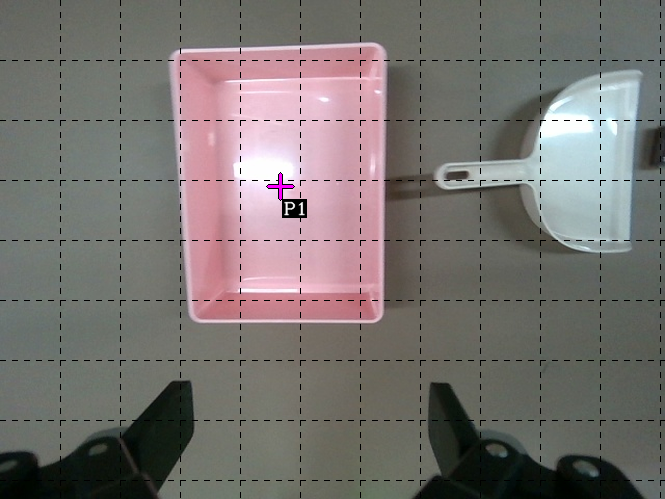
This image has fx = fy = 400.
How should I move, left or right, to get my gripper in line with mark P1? left
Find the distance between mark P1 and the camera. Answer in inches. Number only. 22.5
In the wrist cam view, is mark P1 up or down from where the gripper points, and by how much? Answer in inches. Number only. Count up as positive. 4.8
